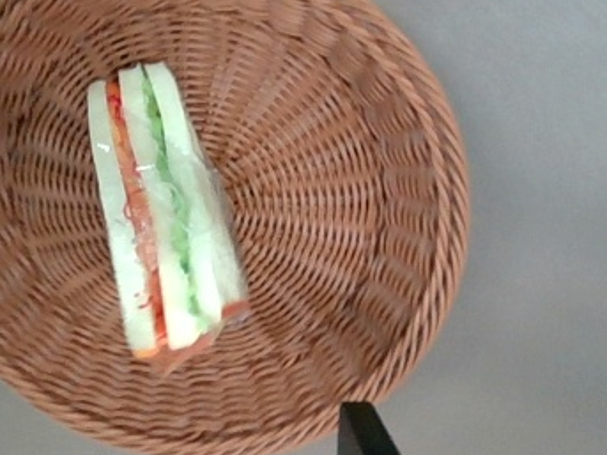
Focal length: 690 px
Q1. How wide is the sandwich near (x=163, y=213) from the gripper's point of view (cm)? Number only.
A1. 5.8

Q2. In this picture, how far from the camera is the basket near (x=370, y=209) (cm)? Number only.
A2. 39.3

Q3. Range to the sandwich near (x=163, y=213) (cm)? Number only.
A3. 32.7

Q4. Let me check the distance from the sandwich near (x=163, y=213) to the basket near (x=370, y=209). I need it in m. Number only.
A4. 0.130

